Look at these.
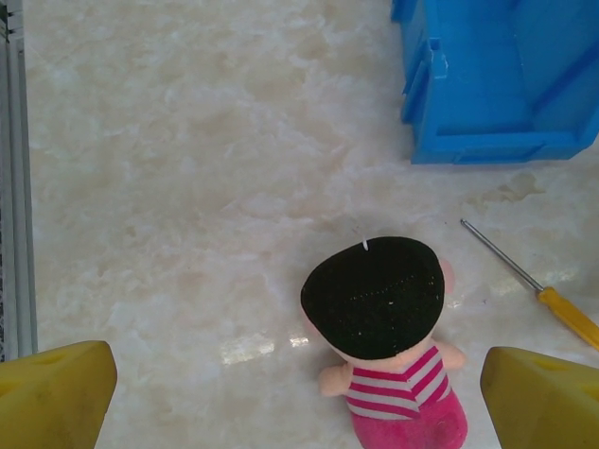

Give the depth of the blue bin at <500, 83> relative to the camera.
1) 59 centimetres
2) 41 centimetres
2) 41 centimetres

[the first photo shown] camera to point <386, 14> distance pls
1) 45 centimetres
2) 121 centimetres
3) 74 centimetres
1) 45 centimetres

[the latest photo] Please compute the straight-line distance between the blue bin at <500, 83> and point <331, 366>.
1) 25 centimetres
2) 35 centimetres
2) 35 centimetres

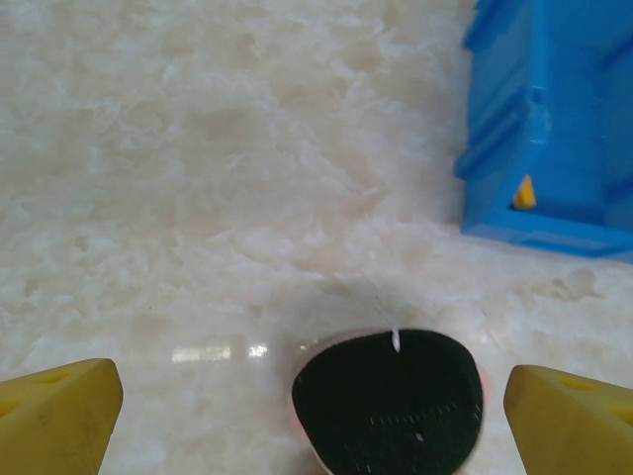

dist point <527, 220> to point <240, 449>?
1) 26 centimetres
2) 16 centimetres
1) 26 centimetres

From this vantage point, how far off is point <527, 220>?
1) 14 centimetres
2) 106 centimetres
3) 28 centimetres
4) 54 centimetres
3) 28 centimetres

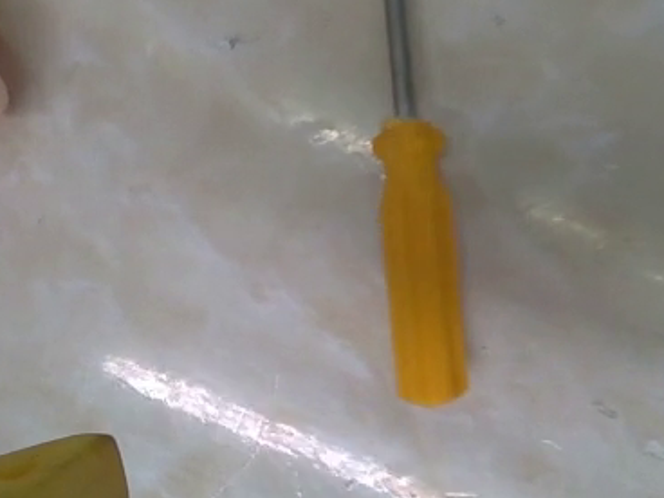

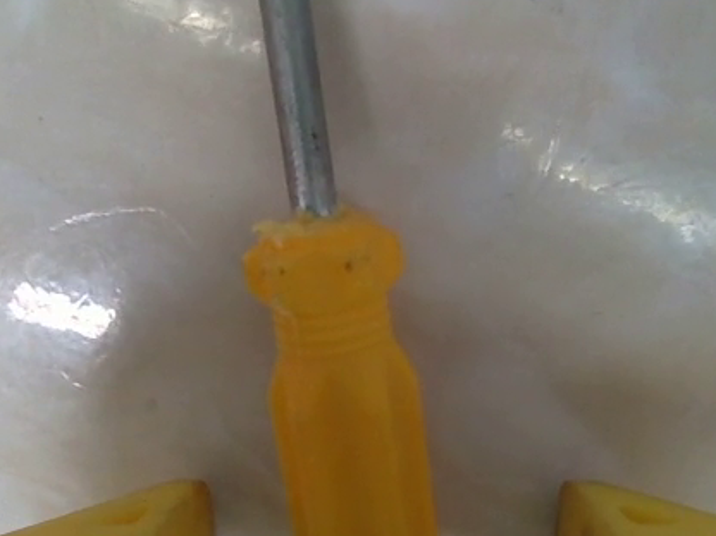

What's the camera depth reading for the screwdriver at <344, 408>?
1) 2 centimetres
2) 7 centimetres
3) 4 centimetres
2) 7 centimetres

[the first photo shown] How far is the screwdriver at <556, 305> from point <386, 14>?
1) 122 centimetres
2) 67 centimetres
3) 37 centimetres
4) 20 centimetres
3) 37 centimetres

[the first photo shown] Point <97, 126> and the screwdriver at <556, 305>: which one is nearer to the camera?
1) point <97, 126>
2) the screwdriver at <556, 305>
2) the screwdriver at <556, 305>

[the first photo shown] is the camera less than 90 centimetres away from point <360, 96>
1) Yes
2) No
1) Yes

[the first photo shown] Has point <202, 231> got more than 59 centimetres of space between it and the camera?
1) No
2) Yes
1) No

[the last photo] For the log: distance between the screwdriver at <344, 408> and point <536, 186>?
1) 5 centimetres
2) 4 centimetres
2) 4 centimetres

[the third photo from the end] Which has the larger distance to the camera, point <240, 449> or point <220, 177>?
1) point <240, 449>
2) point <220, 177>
2) point <220, 177>

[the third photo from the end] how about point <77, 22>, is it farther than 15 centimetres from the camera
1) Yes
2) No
1) Yes

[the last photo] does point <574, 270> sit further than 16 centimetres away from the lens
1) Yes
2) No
2) No

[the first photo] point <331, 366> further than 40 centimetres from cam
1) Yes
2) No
2) No

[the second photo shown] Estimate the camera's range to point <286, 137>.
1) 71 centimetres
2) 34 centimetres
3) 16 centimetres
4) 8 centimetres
2) 34 centimetres

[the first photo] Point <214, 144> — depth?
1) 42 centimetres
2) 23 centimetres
1) 42 centimetres

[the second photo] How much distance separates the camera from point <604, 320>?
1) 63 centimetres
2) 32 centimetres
2) 32 centimetres

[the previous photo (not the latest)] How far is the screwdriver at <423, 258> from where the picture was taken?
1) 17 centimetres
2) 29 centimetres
1) 17 centimetres

